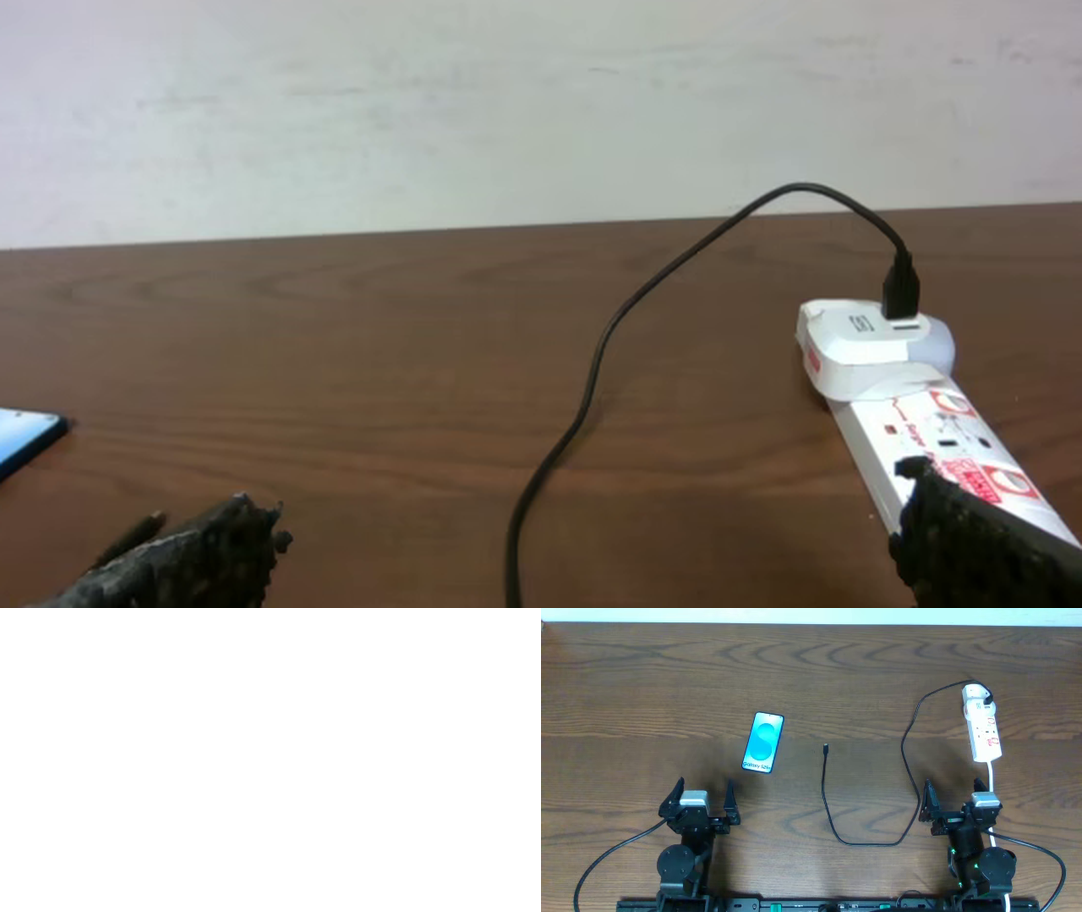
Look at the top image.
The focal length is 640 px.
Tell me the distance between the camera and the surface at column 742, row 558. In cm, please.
27.4

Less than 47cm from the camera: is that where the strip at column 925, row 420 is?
yep

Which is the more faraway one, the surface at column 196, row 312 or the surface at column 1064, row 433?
surface at column 196, row 312

